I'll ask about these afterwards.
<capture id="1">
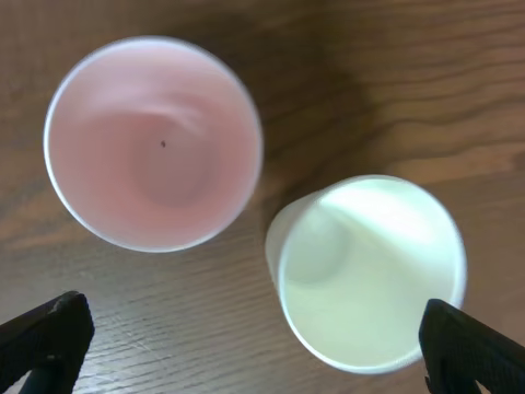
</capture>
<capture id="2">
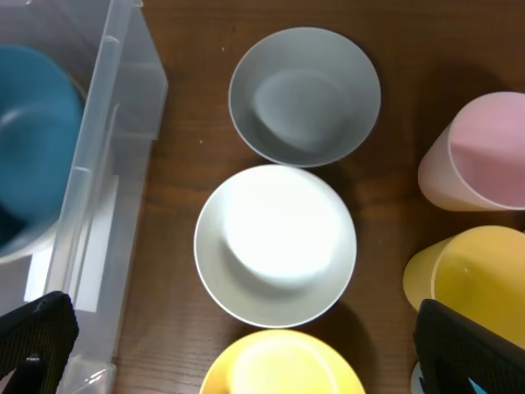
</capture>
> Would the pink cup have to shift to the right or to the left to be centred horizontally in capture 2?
Left.
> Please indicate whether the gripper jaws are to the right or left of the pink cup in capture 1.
Right.
